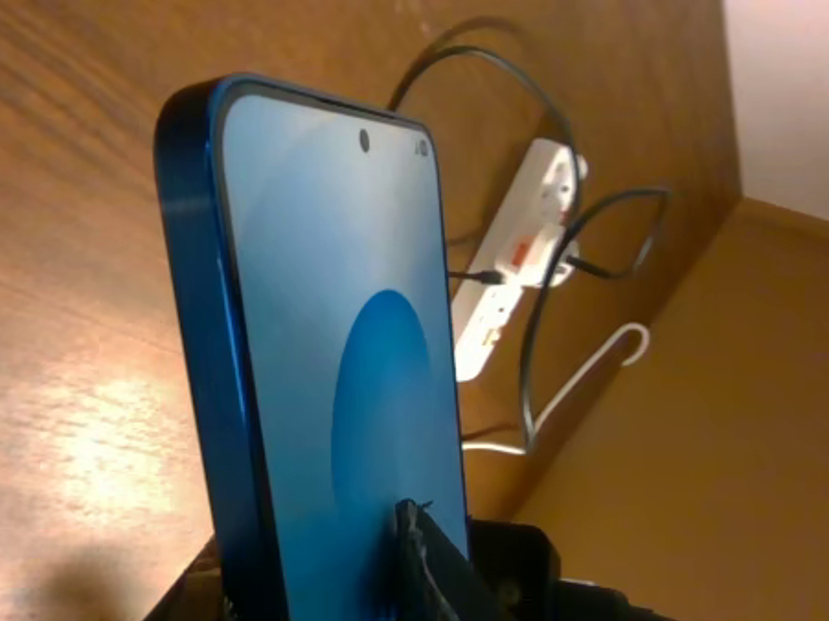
Prompt: How far forward along the gripper's pointing direction does the phone near (300,186) sit relative to the gripper's fingertips?
Response: 0.015 m.

Prompt: What horizontal-and-vertical displacement aligns the gripper with the phone near (300,186)?
Response: 0.004 m left and 0.053 m up.

